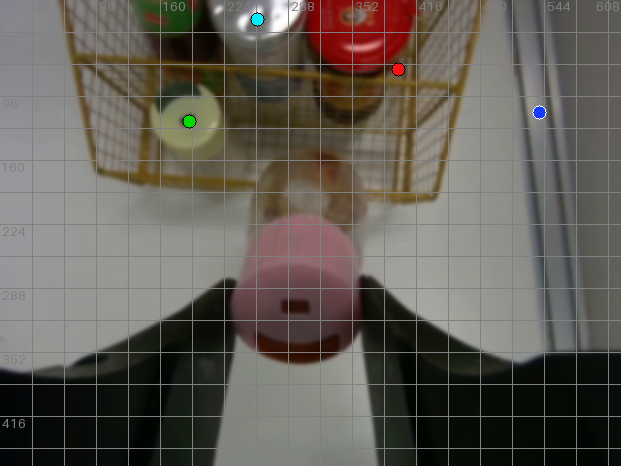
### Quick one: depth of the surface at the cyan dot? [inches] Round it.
roughly 9 inches

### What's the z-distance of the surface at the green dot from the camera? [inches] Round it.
roughly 10 inches

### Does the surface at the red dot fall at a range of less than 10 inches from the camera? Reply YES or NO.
NO

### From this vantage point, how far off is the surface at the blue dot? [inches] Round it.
roughly 17 inches

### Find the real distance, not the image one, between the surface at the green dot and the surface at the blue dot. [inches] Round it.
roughly 15 inches

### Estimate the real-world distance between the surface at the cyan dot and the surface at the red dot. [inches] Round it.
roughly 8 inches

